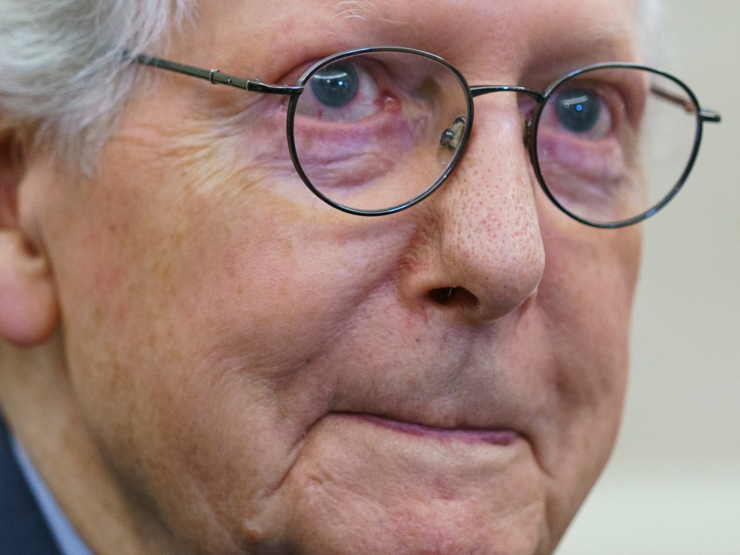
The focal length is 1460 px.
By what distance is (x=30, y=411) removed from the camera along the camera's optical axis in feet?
4.09

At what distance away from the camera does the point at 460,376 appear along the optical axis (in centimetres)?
102

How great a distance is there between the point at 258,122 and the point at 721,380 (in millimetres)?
2424

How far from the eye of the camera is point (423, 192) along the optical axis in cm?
103

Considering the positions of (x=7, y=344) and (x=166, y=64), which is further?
(x=7, y=344)

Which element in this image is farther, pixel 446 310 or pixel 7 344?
pixel 7 344

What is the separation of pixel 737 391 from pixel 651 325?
250 millimetres

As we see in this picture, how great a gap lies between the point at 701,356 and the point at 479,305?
2.35 metres

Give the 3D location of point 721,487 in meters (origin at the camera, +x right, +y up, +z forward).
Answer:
(0.79, -0.47, 3.28)

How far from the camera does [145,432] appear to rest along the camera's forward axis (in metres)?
1.08

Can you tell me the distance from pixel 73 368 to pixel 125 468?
3.5 inches

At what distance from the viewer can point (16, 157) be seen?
1.20 meters

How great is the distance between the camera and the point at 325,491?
1022 mm

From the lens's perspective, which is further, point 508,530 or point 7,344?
point 7,344

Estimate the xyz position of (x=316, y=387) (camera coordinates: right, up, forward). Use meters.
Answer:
(-0.04, -0.08, 1.02)

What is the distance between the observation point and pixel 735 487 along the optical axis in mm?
3288

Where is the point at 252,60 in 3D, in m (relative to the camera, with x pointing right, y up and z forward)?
(-0.08, 0.16, 1.04)

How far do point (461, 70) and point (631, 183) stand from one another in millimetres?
243

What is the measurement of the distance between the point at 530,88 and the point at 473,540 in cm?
33

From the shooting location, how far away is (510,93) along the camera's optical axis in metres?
1.05

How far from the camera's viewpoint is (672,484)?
3.27 m
